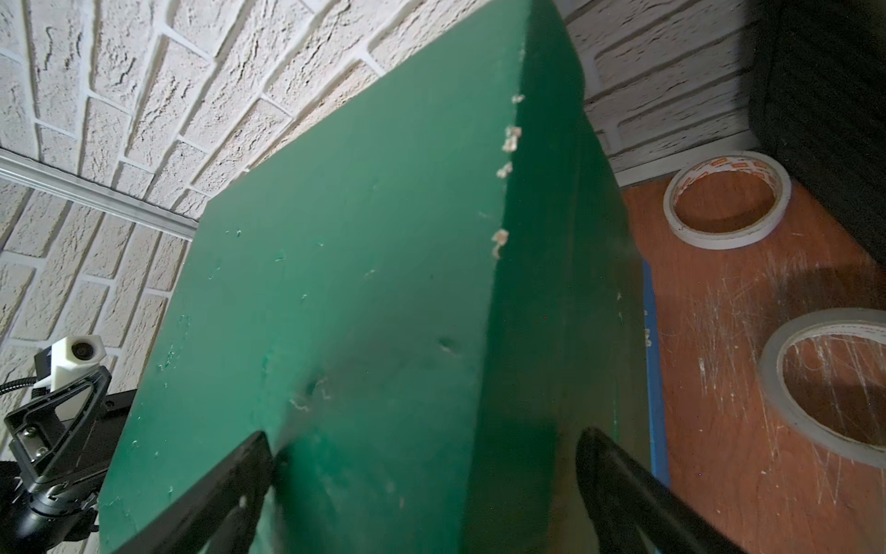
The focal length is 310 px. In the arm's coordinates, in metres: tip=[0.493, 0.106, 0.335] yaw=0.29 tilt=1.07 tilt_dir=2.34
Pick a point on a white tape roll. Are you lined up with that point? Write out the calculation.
White tape roll: at (749, 162)
Spot straight below the gripper: (432, 450)
Offset right in the picture ≈ 0.156 m
Offset up in the picture ≈ 0.228 m
Picture right, in the arm's axes = (cos(yaw), sin(yaw)) = (cos(0.29), sin(0.29)) = (0.958, 0.286)
Picture up, in the arm's axes = (-sin(yaw), cos(yaw)) = (-0.286, 0.958)
Move = offset right * picture right + offset up * picture up = 0.156 * (0.958, 0.286) + 0.228 * (-0.286, 0.958) = (0.084, 0.263) m
Goal = tip + move = (0.493, 0.106) + (0.084, 0.263) = (0.577, 0.369) m
Distance to move = sqrt(0.084^2 + 0.263^2) = 0.276 m
Lined up (within 0.02 m)? 0.276 >= 0.02, so no
